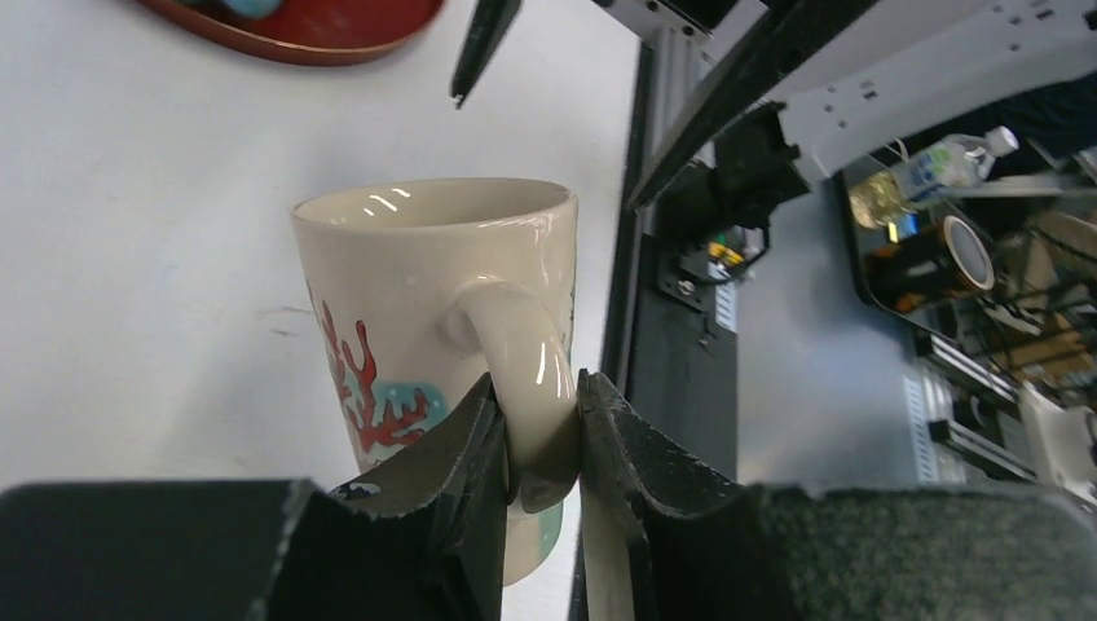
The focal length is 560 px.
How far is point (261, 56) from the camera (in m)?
0.389
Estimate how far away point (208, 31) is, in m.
0.365
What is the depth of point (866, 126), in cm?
43.0
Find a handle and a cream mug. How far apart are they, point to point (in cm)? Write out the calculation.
Handle: pixel (509, 316), depth: about 12.8 cm
Cream mug: pixel (440, 255), depth: about 13.7 cm
Offset in the image plane: about 2.3 cm
Depth offset = 13.7 - 12.8 = 0.9 cm
Straight-line distance = sqrt(offset in the image plane^2 + depth offset^2) = sqrt(2.3^2 + 0.9^2) = 2.5 cm
